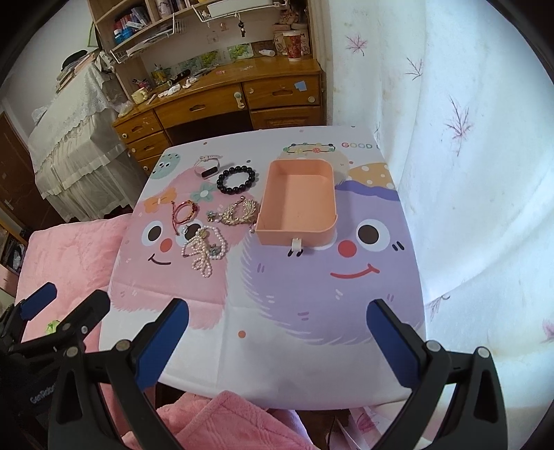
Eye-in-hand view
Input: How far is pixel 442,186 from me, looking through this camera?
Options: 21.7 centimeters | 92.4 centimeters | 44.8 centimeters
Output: 21.7 centimeters
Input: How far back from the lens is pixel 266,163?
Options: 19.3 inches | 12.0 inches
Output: 19.3 inches
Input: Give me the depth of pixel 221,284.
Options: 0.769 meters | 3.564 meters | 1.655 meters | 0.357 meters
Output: 0.357 meters
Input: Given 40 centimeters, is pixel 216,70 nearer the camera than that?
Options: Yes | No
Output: No
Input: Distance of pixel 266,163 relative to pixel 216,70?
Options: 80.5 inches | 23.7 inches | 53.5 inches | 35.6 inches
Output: 35.6 inches
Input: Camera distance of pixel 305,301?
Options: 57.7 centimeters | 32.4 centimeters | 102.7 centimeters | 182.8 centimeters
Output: 32.4 centimeters
